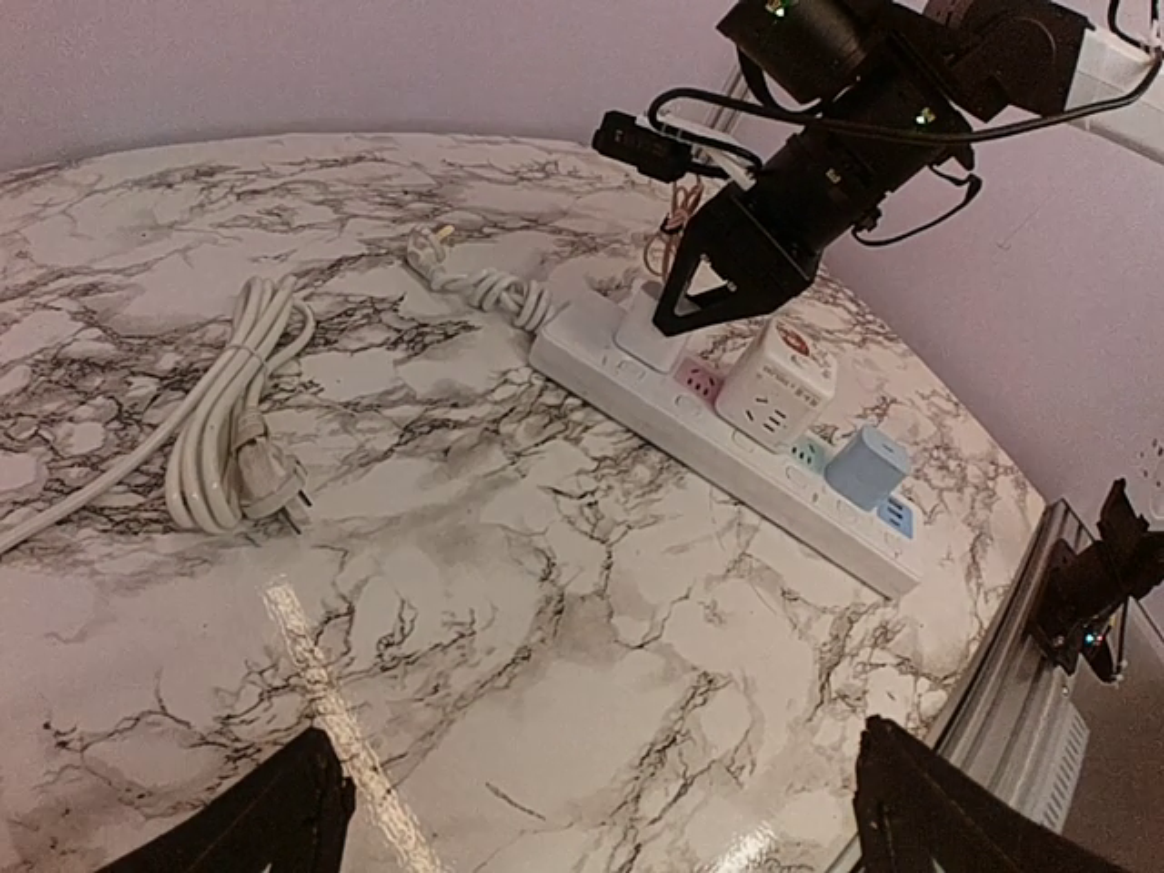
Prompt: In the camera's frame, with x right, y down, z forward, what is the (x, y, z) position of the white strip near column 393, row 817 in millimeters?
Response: (-76, 141, 198)

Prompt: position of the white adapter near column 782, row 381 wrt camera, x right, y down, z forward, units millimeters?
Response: (114, -41, 358)

